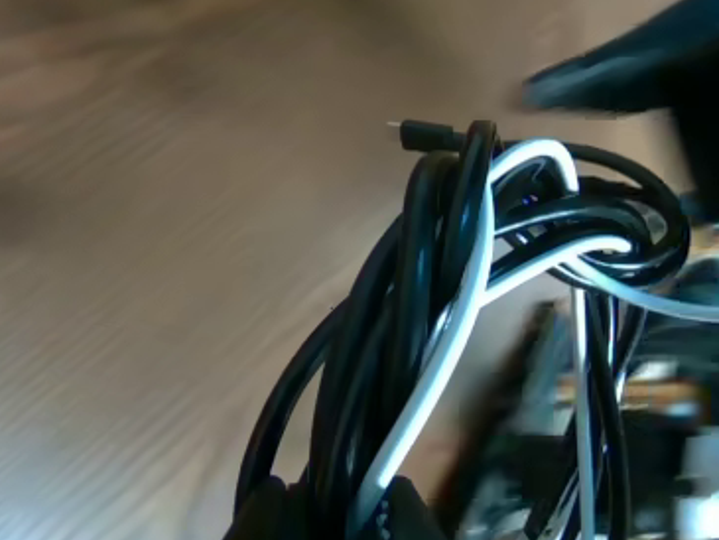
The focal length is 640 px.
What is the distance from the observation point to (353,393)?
0.313 ft

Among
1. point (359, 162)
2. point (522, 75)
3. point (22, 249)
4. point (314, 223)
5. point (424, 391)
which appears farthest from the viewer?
point (522, 75)

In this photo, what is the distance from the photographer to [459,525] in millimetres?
496

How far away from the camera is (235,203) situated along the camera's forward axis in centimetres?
36.7

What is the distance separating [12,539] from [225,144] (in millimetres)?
223

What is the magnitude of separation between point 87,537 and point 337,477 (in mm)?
244

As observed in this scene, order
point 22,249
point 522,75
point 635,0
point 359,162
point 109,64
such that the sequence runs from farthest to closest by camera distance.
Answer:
point 635,0, point 522,75, point 359,162, point 109,64, point 22,249

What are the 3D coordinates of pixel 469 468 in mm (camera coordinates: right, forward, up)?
(94, 549, -170)

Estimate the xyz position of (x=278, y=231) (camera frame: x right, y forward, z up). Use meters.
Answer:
(-0.050, 0.394, 0.024)

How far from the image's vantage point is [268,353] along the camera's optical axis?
37.8 centimetres

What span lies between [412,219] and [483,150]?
0.018 metres

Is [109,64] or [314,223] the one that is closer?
[109,64]

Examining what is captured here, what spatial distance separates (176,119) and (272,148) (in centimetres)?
7.1

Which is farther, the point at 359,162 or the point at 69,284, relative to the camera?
the point at 359,162

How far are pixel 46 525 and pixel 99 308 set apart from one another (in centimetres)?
9.7

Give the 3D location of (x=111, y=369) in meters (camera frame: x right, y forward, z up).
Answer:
(-0.118, 0.297, -0.047)

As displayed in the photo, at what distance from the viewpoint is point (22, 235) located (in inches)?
10.61

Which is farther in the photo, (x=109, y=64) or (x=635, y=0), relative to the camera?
(x=635, y=0)

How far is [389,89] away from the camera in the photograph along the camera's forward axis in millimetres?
500

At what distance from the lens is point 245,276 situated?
1.210ft

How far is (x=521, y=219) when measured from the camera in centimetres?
12.1

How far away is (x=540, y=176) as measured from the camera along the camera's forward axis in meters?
0.124

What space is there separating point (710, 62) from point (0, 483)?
1.029 feet
